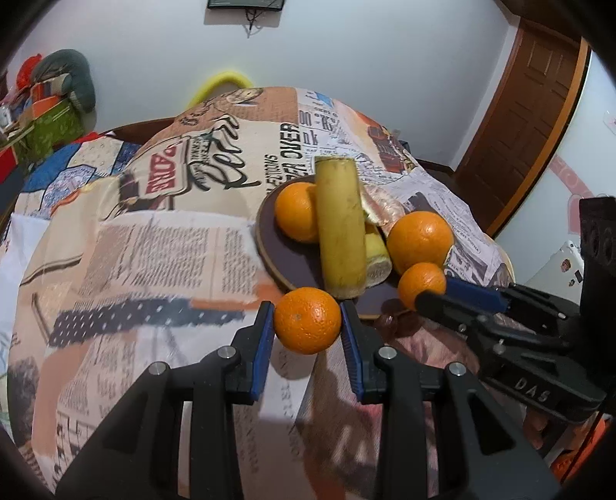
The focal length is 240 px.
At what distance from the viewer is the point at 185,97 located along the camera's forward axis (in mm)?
1030

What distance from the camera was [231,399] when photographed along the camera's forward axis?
64mm

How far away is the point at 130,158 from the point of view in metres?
0.592

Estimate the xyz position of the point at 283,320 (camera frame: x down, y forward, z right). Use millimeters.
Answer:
(33, 104, -12)

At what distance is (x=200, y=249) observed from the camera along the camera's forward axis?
7.46 inches

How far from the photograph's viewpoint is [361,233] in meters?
0.171

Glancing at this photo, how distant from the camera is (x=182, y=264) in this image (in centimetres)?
17.5

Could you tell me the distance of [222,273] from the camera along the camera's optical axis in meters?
0.182

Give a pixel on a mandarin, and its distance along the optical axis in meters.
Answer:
[307,320], 0.101 meters

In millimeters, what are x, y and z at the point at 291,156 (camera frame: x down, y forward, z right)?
(-164, 402, -31)

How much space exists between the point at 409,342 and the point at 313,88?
150.1cm

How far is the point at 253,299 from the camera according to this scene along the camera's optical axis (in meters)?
0.177

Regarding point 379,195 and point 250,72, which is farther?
point 250,72

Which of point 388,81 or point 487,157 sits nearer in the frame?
point 388,81

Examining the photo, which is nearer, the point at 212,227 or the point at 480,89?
the point at 212,227

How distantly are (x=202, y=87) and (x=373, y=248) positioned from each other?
1.403 m

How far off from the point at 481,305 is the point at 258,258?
7.26 inches

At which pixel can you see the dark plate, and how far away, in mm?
[270,246], 205 mm

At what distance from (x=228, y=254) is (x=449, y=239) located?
19.3cm
